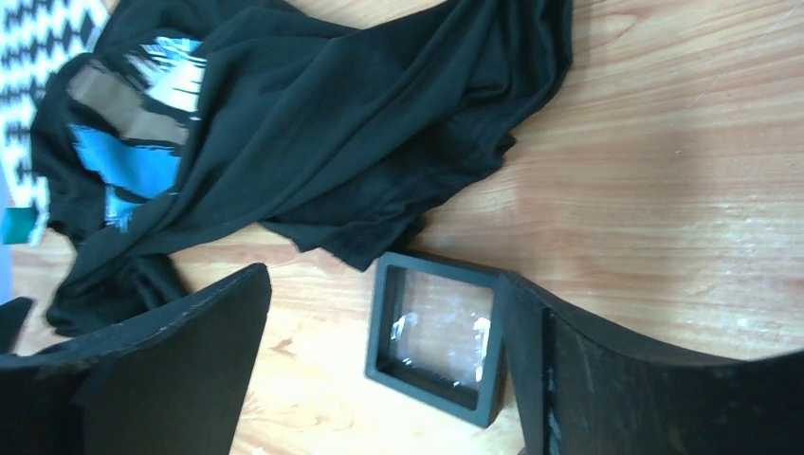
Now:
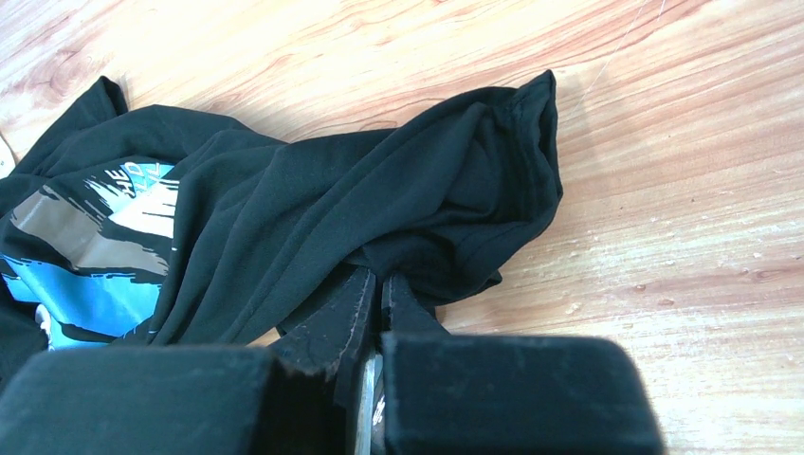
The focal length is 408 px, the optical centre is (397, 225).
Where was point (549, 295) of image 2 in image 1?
[669, 266]
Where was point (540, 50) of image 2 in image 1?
out of view
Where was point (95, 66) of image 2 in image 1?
out of view
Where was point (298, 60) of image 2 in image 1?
out of view
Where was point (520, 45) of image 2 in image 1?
out of view
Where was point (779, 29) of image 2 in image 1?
out of view
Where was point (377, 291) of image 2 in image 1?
on the gripper
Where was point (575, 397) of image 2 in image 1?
on the gripper
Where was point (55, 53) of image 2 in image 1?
out of view
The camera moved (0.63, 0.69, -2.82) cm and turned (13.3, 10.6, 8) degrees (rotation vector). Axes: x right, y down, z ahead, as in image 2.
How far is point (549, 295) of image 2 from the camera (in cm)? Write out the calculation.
Same point in image 1: (669, 266)
Lens distortion: small
Without the rotation = (669, 266) rotated by (-13.3, -10.6, -8) degrees = (588, 325)
Shift in x = 588 - 549 = 39 px
Pixels from centre = 588 - 397 = 191 px
Depth = (focal length * move right - pixels from centre * move ahead) / shift = (408 * 0.63 - 191 * (-2.82)) / 39 = (257.04 - (-538.62)) / 39 = 795.66 / 39 = 20.4 cm
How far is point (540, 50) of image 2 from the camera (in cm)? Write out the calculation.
Same point in image 1: out of view, so can't triangulate
Depth by eye ≈ 21.0 cm
